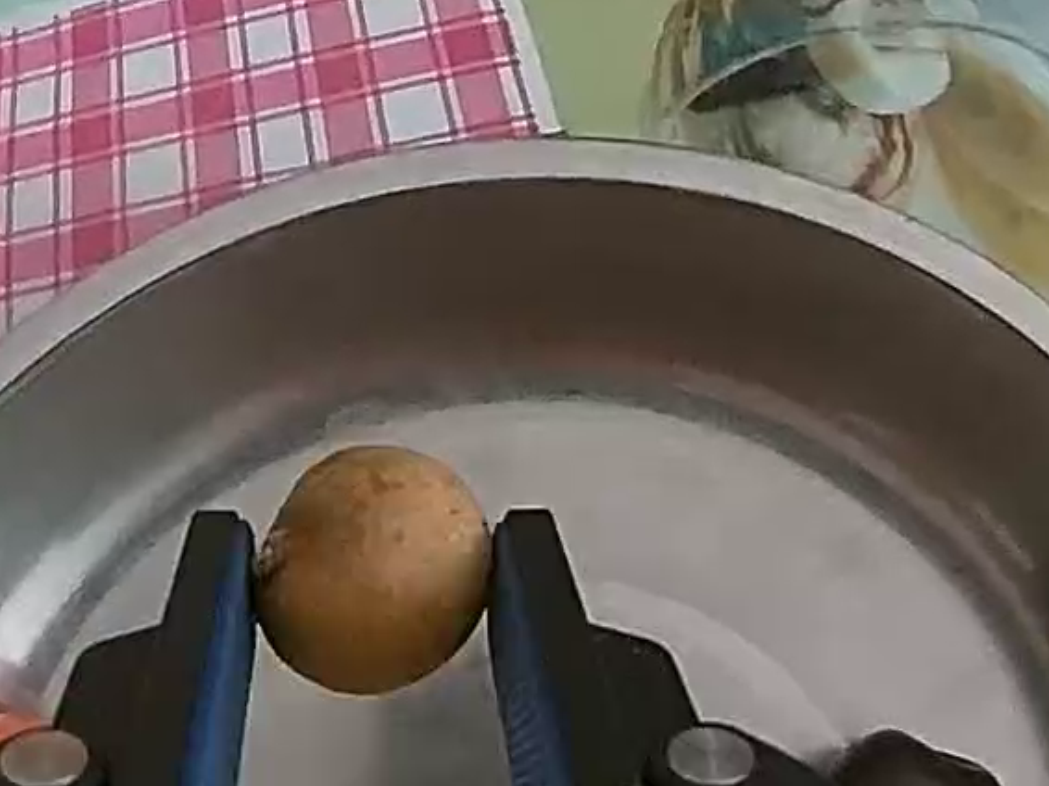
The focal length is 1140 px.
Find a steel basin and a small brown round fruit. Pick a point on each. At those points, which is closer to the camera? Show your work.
Steel basin: pixel (1016, 314), depth ≈ 14.5 cm
Small brown round fruit: pixel (371, 566), depth ≈ 11.0 cm
Depths: 11.0 < 14.5
Answer: small brown round fruit
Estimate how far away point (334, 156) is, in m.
0.217
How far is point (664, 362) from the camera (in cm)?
17.9
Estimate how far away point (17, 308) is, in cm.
21.4
